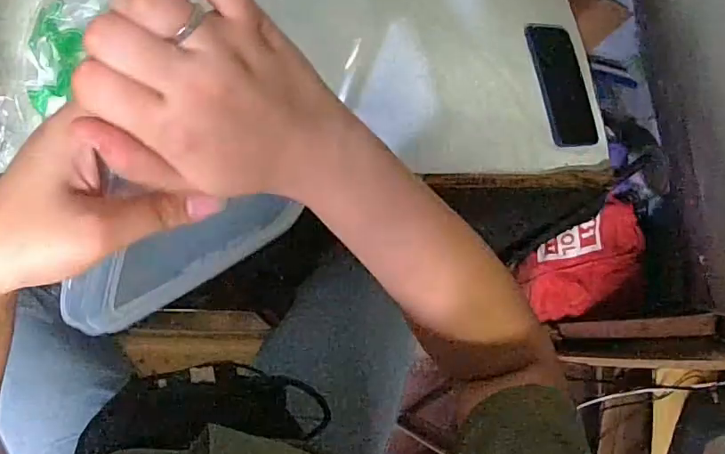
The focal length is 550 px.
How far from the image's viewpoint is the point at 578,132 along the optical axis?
69.4 centimetres

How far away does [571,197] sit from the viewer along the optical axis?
793mm

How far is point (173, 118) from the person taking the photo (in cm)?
19.4

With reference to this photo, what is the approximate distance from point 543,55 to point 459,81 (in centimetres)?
14.6

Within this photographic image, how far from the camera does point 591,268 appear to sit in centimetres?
131.8

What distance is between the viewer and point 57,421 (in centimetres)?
48.7

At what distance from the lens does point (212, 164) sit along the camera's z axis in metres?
0.212

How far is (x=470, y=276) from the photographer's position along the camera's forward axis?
0.308 m

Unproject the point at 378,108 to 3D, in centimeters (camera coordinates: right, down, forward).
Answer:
(2.2, -13.6, 62.9)

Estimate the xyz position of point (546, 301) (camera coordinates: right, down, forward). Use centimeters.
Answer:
(49.7, 18.9, 138.3)

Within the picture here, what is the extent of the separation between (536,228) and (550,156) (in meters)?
0.193

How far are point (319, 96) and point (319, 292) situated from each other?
478mm

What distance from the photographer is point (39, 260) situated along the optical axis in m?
0.195

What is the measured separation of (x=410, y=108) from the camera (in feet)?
2.107

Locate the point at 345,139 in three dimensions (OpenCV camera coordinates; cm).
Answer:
(-0.7, -4.1, 25.6)
